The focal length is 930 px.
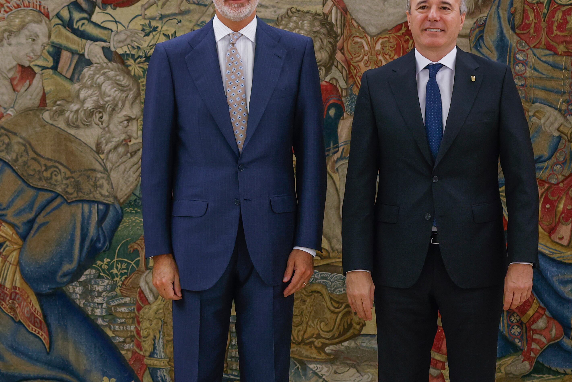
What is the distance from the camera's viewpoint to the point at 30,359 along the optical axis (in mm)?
3685

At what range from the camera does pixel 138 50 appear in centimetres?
366

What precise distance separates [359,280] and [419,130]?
0.49 metres

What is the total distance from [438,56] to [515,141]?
35 cm

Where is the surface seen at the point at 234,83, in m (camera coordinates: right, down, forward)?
(-0.16, -0.33, 2.89)

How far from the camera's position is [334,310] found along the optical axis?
11.9 feet

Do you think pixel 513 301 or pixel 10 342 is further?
pixel 10 342

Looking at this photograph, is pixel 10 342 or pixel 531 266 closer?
pixel 531 266

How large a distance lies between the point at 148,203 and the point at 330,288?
1.05 m

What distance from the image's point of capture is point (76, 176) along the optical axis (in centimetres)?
369

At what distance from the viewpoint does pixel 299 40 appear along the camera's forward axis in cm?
294

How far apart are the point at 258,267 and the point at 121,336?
1085 mm

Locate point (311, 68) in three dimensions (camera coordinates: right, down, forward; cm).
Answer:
(8, -38, 293)

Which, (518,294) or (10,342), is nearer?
(518,294)

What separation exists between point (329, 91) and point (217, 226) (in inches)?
40.5

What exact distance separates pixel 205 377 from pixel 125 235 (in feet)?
3.26

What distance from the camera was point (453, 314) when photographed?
278 cm

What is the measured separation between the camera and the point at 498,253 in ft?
9.20

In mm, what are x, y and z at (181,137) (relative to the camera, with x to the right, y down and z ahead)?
(-323, -164, 2888)

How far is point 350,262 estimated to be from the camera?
2822mm

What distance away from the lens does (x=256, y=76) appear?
2873mm
